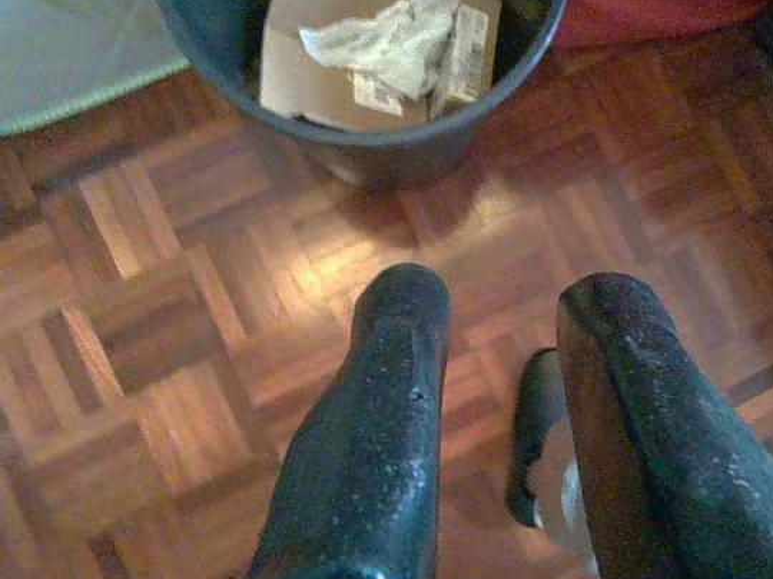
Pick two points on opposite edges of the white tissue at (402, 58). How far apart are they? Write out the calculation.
Physical span: about 8.3 cm
Edges: (385, 11), (417, 99)
Apparent span = sqrt((417 - 385)^2 + (99 - 11)^2) = 94 px
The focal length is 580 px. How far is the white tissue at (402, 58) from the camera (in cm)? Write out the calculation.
Depth = focal length * physical span / apparent span = 580 * 8.3 / 94 = 51.2 cm
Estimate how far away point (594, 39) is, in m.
0.664
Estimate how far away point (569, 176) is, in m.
0.670
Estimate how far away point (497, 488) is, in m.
0.632
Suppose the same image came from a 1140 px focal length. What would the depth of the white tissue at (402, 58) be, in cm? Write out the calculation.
Depth = focal length * physical span / apparent span = 1140 * 8.3 / 94 = 100.7 cm
